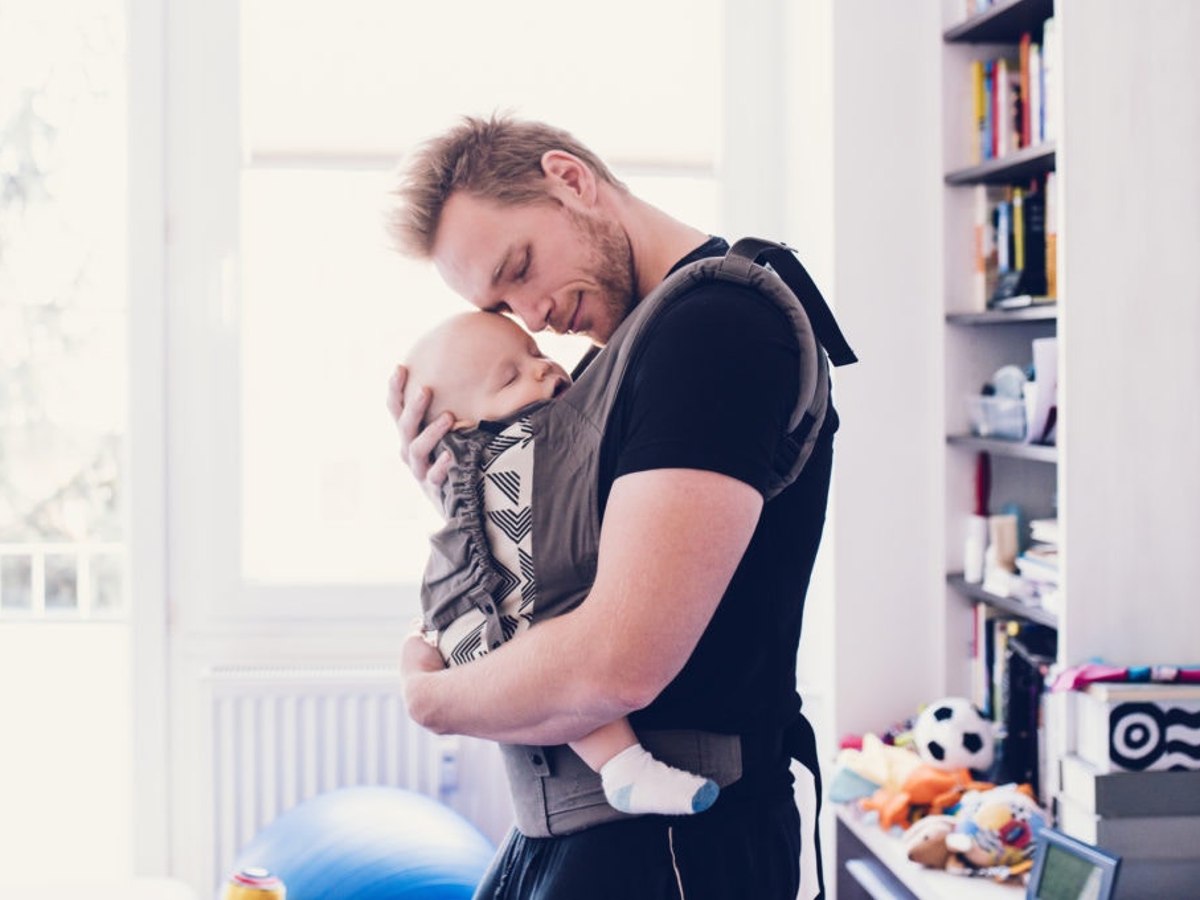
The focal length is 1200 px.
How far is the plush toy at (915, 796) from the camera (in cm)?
215.4
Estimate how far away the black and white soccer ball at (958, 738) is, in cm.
224.2
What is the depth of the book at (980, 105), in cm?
241.4
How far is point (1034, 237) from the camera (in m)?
2.234
